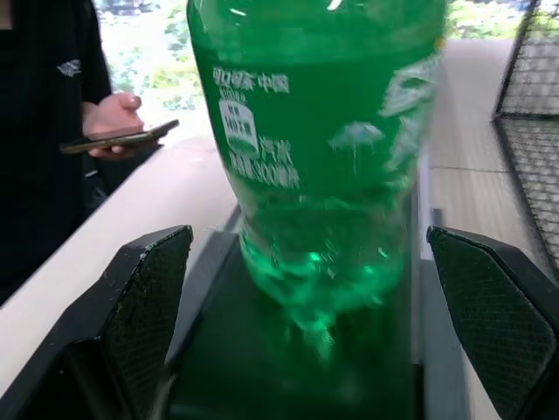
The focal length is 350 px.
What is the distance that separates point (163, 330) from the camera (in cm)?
7.8

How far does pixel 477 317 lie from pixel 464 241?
1.8 cm

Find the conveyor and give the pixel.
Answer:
[297,385]

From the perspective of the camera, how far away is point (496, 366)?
0.07m

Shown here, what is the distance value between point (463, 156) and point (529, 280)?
0.30 meters

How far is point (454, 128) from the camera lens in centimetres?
36.3

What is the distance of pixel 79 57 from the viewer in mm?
564

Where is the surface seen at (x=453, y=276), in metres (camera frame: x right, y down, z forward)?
(0.045, 0.017, 0.088)

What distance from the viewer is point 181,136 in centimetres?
46.6

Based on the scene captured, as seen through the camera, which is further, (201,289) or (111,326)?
(201,289)

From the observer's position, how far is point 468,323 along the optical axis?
0.08m

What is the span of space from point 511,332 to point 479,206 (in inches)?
9.32

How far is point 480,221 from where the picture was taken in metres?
0.26

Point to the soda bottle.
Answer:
(318, 166)

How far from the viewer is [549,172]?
0.29 m

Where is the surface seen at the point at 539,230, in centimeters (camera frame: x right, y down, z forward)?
(18.6, 1.4, 24.3)

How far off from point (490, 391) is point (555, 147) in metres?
0.34

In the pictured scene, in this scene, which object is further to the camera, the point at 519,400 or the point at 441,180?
the point at 441,180

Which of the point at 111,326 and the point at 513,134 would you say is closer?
the point at 111,326
